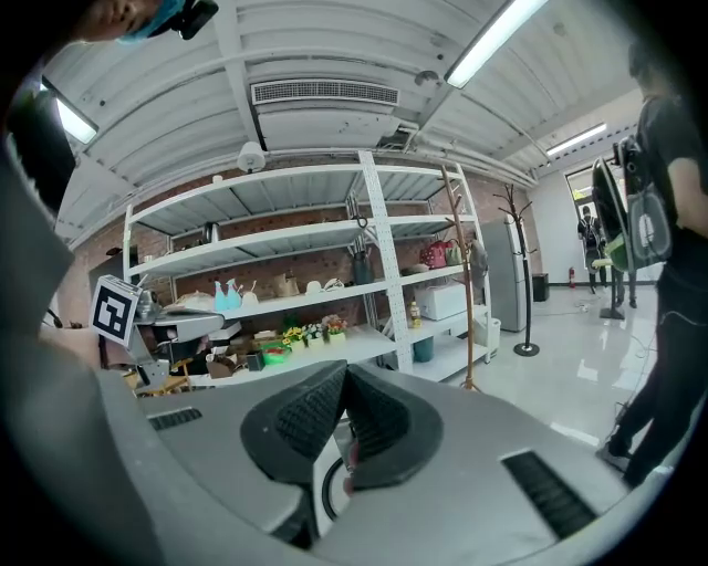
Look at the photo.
Q: If I'm looking through this camera, how far away is point (323, 293)?
A: 1.0 metres
Q: From where this photo was taken, how far away is point (362, 307)?
A: 1.7 metres
Q: Which is closer to where the photo was taken from, point (268, 355) or point (305, 258)?
A: point (268, 355)
Q: Could you estimate how far point (220, 336) is from the camera?
A: 1.1 metres
